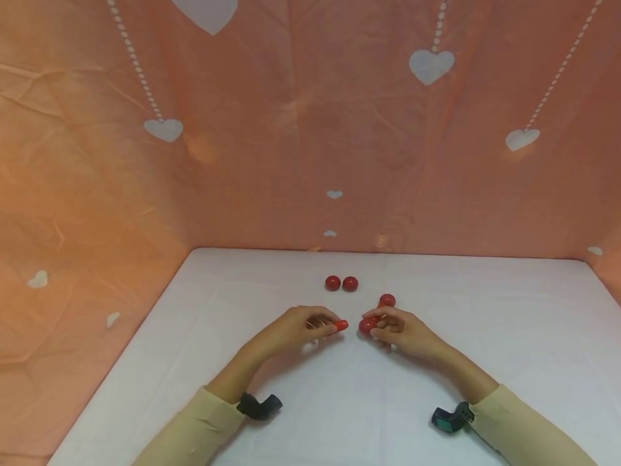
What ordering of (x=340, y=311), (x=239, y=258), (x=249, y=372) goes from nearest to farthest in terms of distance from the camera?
(x=249, y=372)
(x=340, y=311)
(x=239, y=258)

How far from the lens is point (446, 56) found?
379 millimetres

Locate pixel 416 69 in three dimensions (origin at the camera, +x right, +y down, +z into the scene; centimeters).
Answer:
(14.3, -24.5, 39.7)

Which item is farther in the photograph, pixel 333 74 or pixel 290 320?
pixel 290 320

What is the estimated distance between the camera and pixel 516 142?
0.497 metres

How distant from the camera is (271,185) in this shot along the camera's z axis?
61.3 cm

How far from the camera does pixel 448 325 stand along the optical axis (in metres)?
0.580

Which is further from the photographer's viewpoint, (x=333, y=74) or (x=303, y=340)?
(x=303, y=340)

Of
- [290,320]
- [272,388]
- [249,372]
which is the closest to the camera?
[249,372]

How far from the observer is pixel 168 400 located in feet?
1.735

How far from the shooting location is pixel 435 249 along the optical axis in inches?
28.76

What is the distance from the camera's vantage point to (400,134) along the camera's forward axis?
47.9 centimetres

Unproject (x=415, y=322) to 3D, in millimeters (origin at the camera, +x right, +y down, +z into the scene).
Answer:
(185, 176, 520)

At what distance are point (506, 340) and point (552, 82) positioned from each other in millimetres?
495

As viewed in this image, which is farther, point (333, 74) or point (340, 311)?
point (340, 311)

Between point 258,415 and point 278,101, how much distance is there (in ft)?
1.712

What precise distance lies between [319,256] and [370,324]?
255 mm

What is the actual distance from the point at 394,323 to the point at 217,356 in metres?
0.333

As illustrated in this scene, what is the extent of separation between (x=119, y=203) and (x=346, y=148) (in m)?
0.421

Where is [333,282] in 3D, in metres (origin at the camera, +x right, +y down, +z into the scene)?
(0.052, 0.123, 0.683)

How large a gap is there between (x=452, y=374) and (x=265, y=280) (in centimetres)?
43.4

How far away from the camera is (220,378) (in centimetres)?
44.6

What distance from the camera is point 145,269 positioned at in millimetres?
680
